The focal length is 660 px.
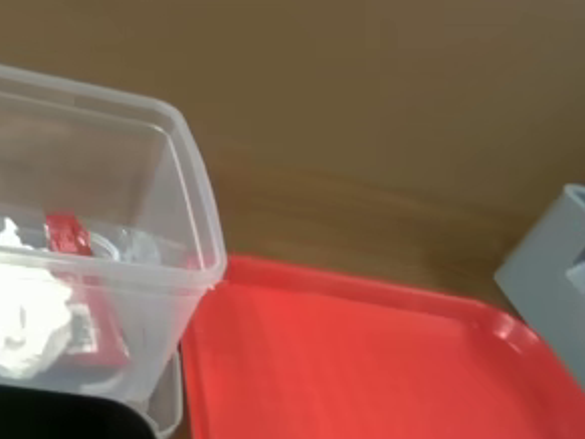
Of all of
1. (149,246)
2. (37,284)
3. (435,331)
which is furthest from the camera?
(435,331)

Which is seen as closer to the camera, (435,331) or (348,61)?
(435,331)

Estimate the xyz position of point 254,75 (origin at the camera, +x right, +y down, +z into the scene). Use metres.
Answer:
(-0.037, -0.132, 0.619)

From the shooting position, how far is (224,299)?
1.467 ft

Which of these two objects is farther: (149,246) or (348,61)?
(348,61)

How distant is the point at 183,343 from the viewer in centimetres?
38.0

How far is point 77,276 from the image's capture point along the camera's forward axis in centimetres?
26.2

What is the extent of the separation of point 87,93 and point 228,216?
7.29 inches

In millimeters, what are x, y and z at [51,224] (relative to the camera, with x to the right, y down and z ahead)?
(-163, 3, 424)

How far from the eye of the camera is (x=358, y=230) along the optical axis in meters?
0.621

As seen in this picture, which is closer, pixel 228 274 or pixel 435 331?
pixel 228 274

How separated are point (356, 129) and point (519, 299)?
224mm

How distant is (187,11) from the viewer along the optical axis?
56.8 centimetres

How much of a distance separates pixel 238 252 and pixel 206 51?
0.197 meters

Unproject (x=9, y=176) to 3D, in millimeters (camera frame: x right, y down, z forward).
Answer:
(-188, -30, 414)

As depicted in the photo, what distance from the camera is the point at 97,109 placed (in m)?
0.407

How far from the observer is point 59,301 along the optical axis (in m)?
0.270

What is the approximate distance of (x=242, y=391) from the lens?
1.238ft

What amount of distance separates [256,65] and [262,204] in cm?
12.9

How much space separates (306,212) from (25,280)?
0.379 metres

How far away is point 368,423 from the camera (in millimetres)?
396

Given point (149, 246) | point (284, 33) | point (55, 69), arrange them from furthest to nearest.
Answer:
point (284, 33), point (55, 69), point (149, 246)

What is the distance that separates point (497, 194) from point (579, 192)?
0.184 meters
